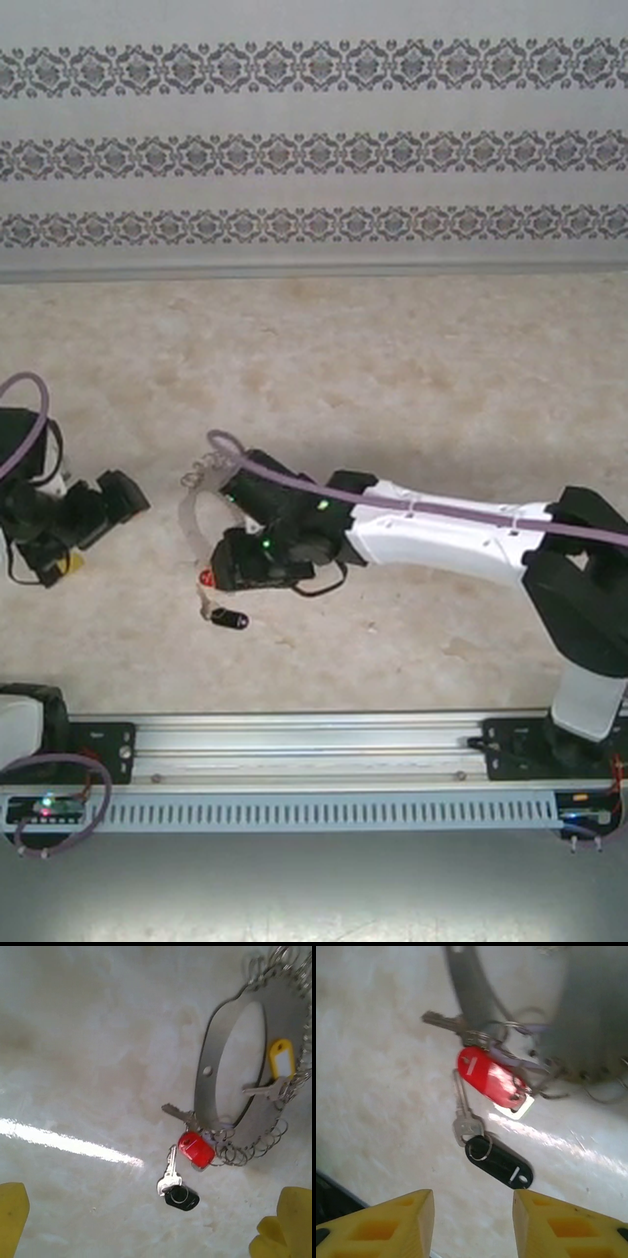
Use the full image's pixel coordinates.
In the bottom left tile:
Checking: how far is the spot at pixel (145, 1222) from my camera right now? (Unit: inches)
Close to 9.8 in.
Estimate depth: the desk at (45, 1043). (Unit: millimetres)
153 mm from the camera.
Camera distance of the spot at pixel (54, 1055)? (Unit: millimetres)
157 mm.
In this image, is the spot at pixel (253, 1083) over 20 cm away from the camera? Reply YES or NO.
YES.
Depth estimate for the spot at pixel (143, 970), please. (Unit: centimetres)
The camera is 16.2 cm from the spot at pixel (143, 970).
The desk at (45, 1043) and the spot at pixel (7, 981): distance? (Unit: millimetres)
They're about 37 mm apart.
